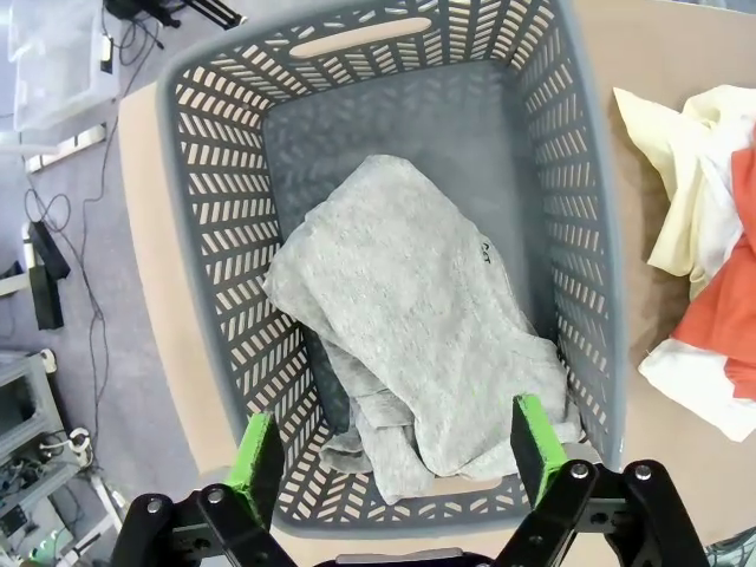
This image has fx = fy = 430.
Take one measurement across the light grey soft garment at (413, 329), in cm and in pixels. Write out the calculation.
True size ≈ 21.8 cm
Opposite edges: (360, 167), (462, 474)
Size in the image = √((462 - 360)² + (474 - 167)²) = 324 px
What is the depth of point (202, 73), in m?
0.21
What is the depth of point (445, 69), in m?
0.29
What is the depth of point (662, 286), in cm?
29.5
